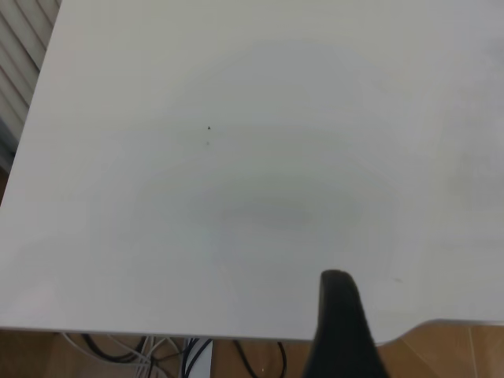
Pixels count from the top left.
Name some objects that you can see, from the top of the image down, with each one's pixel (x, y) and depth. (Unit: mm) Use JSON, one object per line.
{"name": "white radiator", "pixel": [26, 26], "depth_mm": 690}
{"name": "black cable", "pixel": [130, 357], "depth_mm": 1292}

